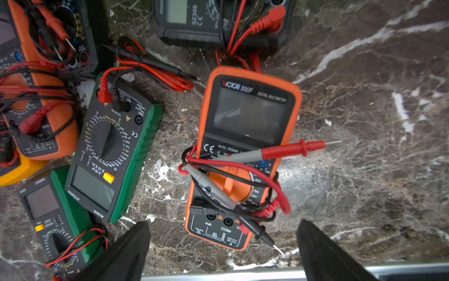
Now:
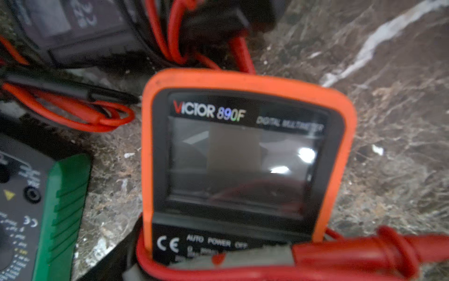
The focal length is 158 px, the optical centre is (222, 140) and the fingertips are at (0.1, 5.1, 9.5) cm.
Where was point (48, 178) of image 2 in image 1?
[148, 112]
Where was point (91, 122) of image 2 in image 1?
[176, 84]
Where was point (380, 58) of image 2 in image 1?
[331, 68]
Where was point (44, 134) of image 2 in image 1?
[143, 92]
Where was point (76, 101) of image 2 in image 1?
[170, 74]
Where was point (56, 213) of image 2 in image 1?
[146, 132]
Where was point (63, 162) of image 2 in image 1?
[155, 105]
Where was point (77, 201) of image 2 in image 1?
[154, 131]
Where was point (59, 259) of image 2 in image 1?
[138, 163]
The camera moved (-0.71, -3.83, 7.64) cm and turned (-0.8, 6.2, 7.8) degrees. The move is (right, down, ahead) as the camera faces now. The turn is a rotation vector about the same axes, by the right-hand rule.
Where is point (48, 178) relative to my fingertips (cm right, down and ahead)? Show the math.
Match in image 1: (148, 112)
Lens distortion: small
With the camera's turn undone = (148, 112) rotated by (0.8, -6.2, -7.8) degrees = (122, 120)
Parallax in x = 122 − 48 = 74 px
Pixels from centre = 122 − 222 = -100 px
Depth = (focal length × move right − pixels from centre × move ahead) / parallax = (158 × (-0.71) − (-100) × 7.64) / 74 = (-112.18 − (-764)) / 74 = 651.82 / 74 = 8.8 cm
Right of the camera ≈ -9.7 cm
Down from the camera ≈ 1.9 cm
Offset = (right, down, depth) − fingertips = (-9.7, 1.9, 8.8) − (0.1, 5.1, 9.5) = (-9.8, -3.2, -0.7) cm
Would closing now pinch that exact spot? no
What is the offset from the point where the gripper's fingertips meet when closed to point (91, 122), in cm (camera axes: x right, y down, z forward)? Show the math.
Match in image 1: (176, 84)
Lens distortion: small
With the camera's turn undone = (176, 84) rotated by (0.8, -6.2, -7.8) degrees = (149, 87)
Parallax in x = 149 − 91 = 58 px
Pixels from centre = 149 − 222 = -73 px
Depth = (focal length × move right − pixels from centre × move ahead) / parallax = (158 × (-0.71) − (-73) × 7.64) / 58 = (-112.18 − (-557.72)) / 58 = 445.54 / 58 = 7.7 cm
Right of the camera = (x − centre x) × depth / focal length = (91 − 222) × 7.7 / 158 = -6.4 cm
Down from the camera = (y − centre y) × depth / focal length = (122 − 140) × 7.7 / 158 = -0.9 cm
Offset = (right, down, depth) − fingertips = (-6.4, -0.9, 7.7) − (0.1, 5.1, 9.5) = (-6.5, -6.0, -1.8) cm
Would closing now pinch that exact spot? no
